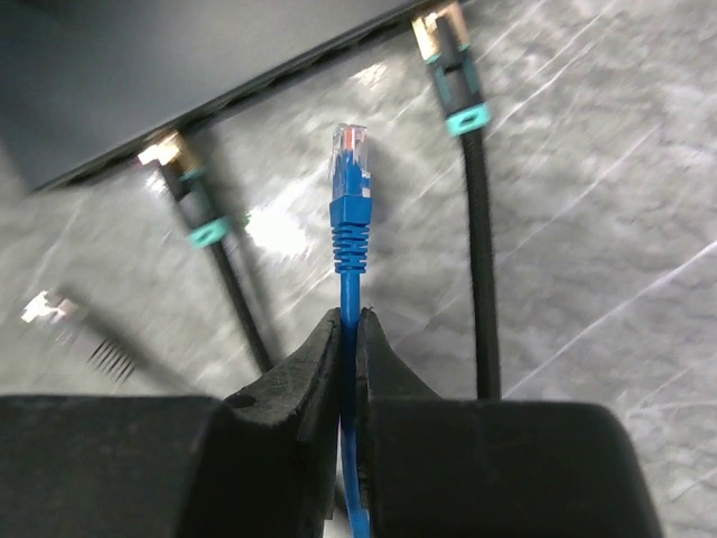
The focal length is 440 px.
Question: how far is pixel <387, 252> from pixel <575, 233> in real life
Answer: 6.2cm

Question: Judge whether pixel <402, 28> lies more than 20cm away from the camera.
Answer: no

Question: Along the viewing direction, how far away is pixel <72, 104>?
Answer: 12.6cm

Question: I'd like the distance from the camera to pixel <589, 18>.
Answer: 12.8cm

Question: Give me the depth of pixel <236, 193>.
Answer: 15.1cm

Question: distance from camera to pixel <674, 276>?
Answer: 14.4cm

